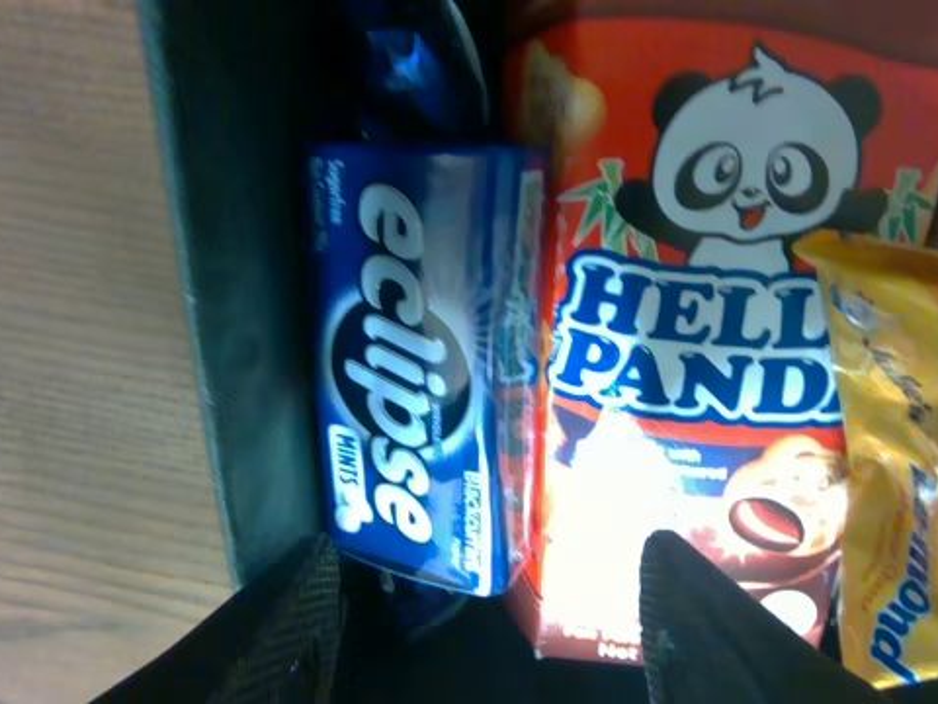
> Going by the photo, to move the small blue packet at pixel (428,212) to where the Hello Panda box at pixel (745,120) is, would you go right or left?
right
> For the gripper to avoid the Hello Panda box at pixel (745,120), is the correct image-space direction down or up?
down
